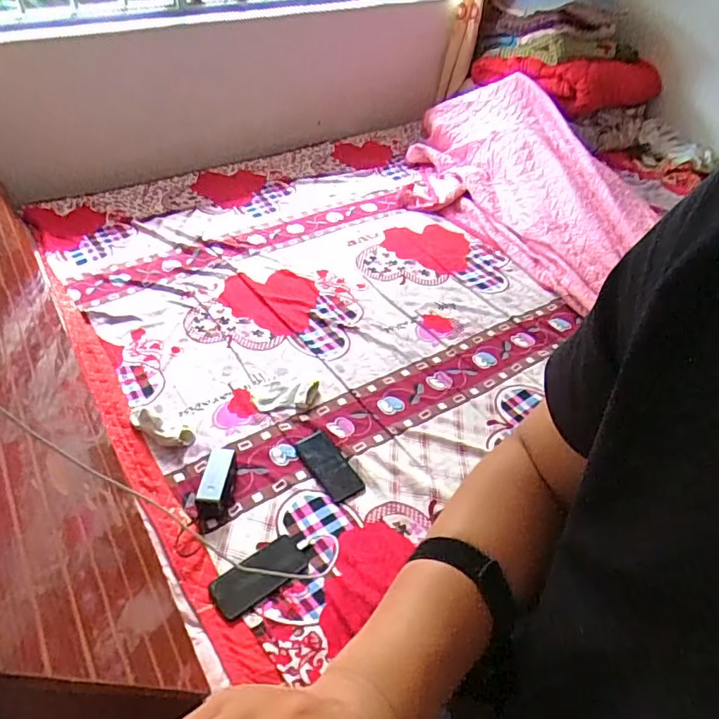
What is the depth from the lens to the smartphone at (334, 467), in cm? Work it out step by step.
Opposite edges: (306, 438), (352, 498)
Actual size across the line of sight ≈ 15.9 cm
Apparent size = sqrt((352 - 306)^2 + (498 - 438)^2) = 76 px
Focal length ≈ 540 px
Depth = focal length * actual size / apparent size = 540 * 15.9 / 76 = 113.0 cm
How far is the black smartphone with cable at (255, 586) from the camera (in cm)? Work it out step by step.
Opposite edges: (216, 608), (312, 545)
Actual size across the line of sight ≈ 20.0 cm
Apparent size = sqrt((312 - 216)^2 + (608 - 545)^2) = 115 px
Depth = focal length * actual size / apparent size = 540 * 20.0 / 115 = 93.9 cm
